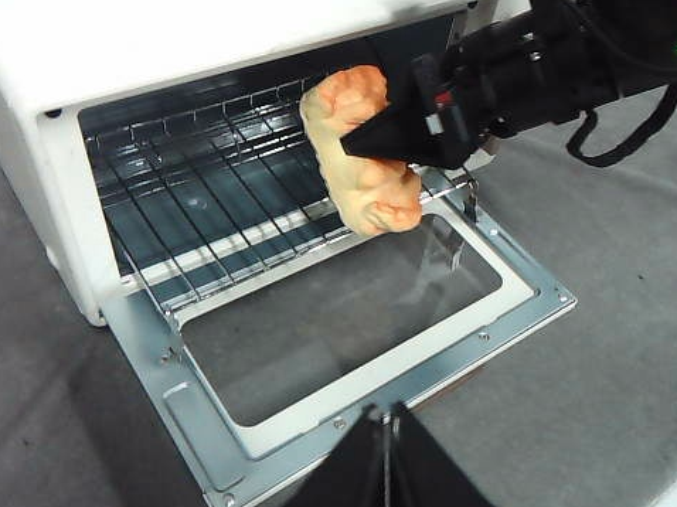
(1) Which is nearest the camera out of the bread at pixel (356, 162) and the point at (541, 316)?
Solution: The bread at pixel (356, 162)
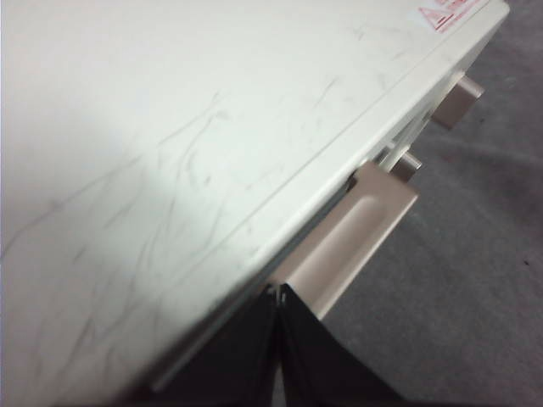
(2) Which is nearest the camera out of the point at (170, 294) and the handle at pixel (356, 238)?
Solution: The point at (170, 294)
